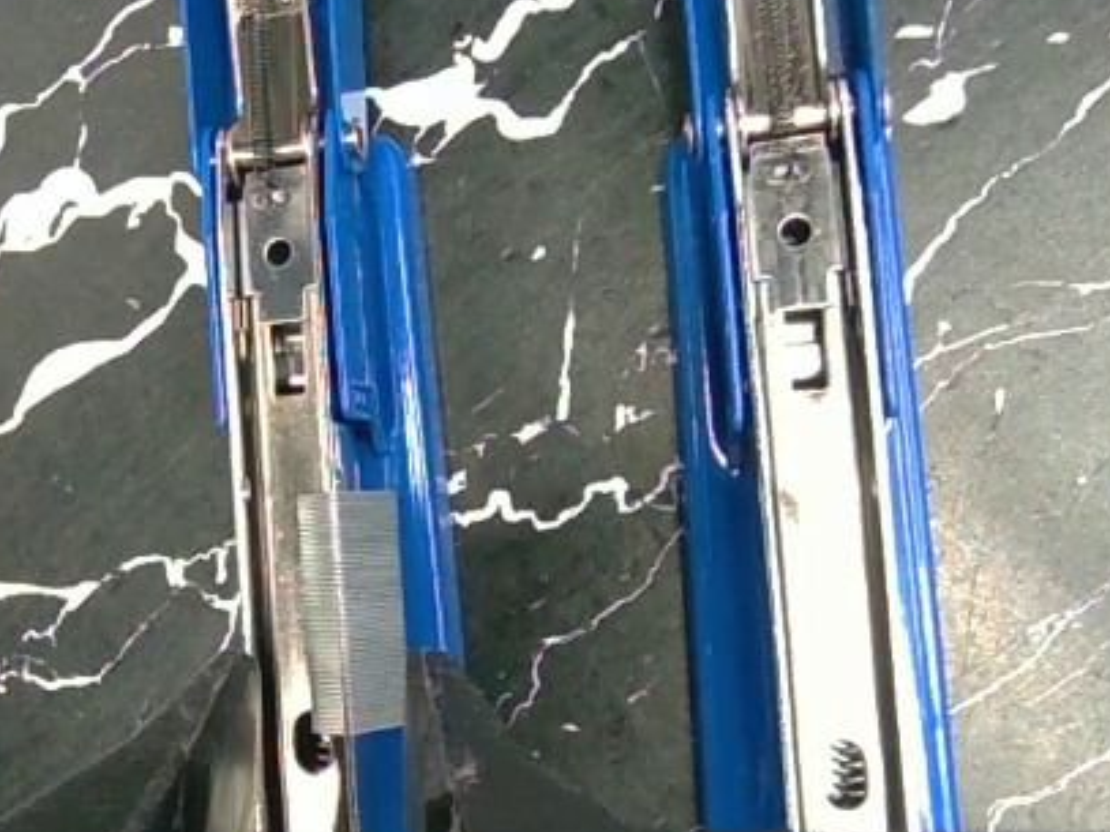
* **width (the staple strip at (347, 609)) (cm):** 1.4
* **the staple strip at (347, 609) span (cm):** 3.3
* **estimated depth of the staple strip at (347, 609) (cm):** 16.2
